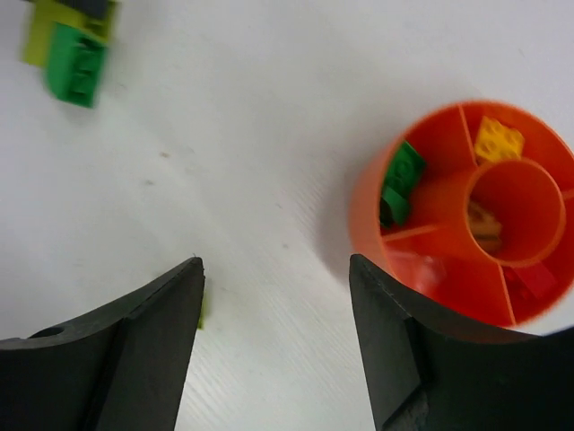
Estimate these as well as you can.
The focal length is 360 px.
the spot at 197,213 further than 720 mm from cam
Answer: No.
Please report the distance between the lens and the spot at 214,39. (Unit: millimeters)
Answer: Roughly 311 mm.
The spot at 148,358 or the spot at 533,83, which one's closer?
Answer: The spot at 148,358.
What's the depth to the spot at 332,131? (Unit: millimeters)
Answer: Roughly 315 mm.
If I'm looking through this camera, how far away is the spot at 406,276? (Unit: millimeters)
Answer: Roughly 301 mm.
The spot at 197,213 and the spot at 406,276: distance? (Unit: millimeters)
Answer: Roughly 186 mm.
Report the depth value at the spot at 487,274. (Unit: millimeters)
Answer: Roughly 234 mm.
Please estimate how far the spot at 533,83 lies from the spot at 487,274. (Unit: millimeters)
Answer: Roughly 219 mm.
